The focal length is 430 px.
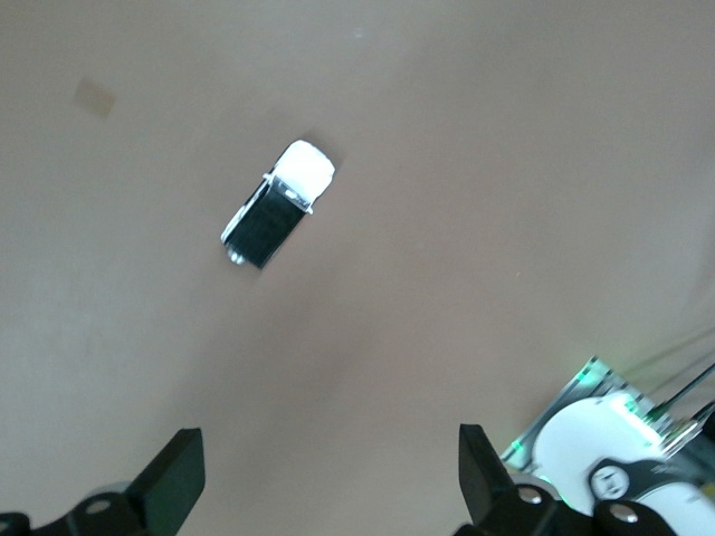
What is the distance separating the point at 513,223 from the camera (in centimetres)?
49.9

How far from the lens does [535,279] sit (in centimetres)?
53.0

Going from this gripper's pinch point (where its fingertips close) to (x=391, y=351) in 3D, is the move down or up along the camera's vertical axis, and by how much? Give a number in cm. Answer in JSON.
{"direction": "down", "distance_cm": 3.2}

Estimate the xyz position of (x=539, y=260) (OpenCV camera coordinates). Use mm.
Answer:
(215, -15, 522)

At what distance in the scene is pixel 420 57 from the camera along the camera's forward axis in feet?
1.380

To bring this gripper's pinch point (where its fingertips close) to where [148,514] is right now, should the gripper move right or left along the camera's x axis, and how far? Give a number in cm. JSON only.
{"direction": "left", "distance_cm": 4.6}

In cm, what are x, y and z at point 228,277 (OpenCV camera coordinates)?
(-13.9, 0.5, 45.3)

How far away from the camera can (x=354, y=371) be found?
519mm

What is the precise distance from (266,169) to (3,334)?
306 mm

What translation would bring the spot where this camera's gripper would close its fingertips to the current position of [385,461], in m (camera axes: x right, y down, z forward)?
(0.044, 0.189, 0.409)

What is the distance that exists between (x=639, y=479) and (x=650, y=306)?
0.223 meters

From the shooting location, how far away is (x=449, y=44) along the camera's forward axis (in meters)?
0.422

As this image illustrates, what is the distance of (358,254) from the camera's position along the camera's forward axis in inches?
18.64

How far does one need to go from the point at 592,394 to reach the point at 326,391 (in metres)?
0.384

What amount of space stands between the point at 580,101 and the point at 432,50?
0.177 metres

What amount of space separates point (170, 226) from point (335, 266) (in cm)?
17.2

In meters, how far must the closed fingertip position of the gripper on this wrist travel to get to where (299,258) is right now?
0.313

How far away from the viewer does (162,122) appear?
0.394 m

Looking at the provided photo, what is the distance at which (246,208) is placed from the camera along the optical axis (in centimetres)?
40.8

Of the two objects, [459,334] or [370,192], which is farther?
[459,334]

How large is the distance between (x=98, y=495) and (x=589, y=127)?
21.13 inches

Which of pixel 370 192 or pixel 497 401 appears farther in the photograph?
pixel 497 401

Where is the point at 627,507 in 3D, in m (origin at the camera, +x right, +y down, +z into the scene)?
(0.060, 0.053, 0.096)

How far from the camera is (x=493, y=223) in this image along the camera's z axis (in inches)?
19.45

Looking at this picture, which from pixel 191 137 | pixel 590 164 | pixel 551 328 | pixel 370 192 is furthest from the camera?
pixel 551 328

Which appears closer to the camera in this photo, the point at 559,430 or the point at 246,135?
the point at 246,135

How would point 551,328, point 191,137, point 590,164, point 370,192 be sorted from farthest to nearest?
point 551,328
point 590,164
point 370,192
point 191,137
